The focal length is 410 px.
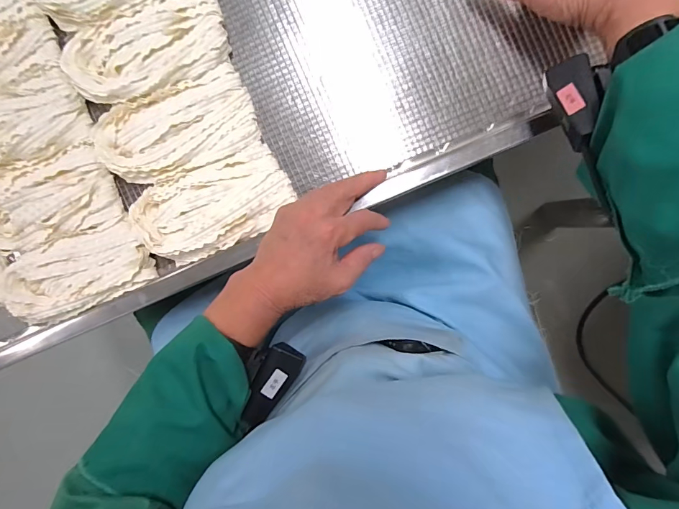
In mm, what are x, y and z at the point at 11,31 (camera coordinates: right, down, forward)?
(-321, -218, 378)

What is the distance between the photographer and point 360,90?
0.418m

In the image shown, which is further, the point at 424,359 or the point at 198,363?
the point at 424,359

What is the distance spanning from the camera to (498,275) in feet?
1.395

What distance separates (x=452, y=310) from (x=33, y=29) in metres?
0.505

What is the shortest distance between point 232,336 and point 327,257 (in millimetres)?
103

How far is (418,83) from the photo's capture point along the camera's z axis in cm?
41.5

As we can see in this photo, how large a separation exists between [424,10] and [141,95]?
0.289 m

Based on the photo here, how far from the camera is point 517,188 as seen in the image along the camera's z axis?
1.063 metres

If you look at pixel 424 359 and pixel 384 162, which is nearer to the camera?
pixel 424 359

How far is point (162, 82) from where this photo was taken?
0.384 metres

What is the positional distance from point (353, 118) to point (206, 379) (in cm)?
28.3

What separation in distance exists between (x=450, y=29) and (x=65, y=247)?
43.9cm

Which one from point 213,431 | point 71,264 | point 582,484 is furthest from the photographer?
point 71,264

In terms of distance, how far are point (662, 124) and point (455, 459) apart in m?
0.234

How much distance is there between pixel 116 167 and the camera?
1.275 ft

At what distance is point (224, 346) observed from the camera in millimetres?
321

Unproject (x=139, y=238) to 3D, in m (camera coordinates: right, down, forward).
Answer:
(-0.200, -0.016, 0.396)

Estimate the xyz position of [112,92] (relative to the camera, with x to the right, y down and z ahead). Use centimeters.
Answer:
(-22.1, -15.7, 38.2)

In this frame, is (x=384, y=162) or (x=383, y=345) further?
(x=384, y=162)

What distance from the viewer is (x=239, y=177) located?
1.289 feet

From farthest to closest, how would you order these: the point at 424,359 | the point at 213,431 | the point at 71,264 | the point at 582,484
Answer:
the point at 71,264 > the point at 424,359 > the point at 213,431 > the point at 582,484

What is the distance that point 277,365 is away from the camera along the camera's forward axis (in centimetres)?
35.2
